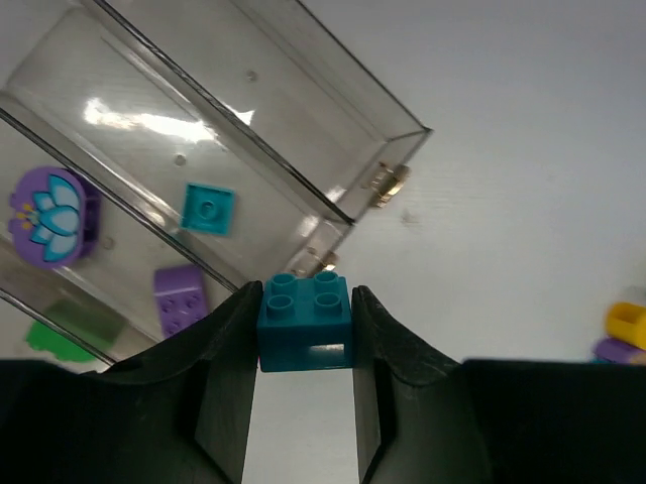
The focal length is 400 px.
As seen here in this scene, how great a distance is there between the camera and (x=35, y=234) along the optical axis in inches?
9.40

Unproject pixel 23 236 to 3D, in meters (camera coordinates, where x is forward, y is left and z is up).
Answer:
(0.238, 0.180, 0.007)

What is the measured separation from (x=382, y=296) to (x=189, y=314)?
14.8 centimetres

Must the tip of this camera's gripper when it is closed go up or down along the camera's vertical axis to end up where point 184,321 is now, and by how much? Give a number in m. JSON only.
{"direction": "down", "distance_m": 0.034}

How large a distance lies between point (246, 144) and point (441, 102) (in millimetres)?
160

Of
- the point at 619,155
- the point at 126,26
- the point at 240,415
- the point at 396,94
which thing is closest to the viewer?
the point at 240,415

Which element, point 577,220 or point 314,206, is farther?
point 577,220

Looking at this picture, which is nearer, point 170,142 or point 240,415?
point 240,415

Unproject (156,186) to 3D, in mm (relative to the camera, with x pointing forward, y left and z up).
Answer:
(279, 115, 44)

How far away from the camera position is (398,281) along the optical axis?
1.085 ft

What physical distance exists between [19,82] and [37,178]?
0.235 feet

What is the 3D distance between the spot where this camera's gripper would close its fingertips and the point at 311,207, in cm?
16.3

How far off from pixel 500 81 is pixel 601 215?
162mm

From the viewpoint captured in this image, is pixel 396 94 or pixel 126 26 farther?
pixel 396 94

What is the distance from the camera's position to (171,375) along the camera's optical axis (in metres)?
0.06

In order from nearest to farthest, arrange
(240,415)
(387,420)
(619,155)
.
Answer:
(387,420)
(240,415)
(619,155)

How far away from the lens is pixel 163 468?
0.206 ft

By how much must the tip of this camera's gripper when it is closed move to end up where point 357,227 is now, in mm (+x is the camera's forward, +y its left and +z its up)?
(167, -37, 34)

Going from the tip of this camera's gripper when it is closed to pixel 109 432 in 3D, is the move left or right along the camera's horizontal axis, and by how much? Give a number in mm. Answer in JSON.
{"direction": "left", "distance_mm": 20}

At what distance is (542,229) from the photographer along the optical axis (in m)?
0.35

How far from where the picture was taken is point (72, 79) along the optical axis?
25.7cm

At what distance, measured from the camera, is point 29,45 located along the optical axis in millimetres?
249

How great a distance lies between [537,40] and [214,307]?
0.34 metres

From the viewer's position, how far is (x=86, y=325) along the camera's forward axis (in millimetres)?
252

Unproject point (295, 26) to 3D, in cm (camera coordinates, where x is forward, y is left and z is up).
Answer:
(28.3, 1.7, 16.0)

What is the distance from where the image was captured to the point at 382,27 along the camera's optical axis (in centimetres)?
29.7

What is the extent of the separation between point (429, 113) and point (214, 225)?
0.624ft
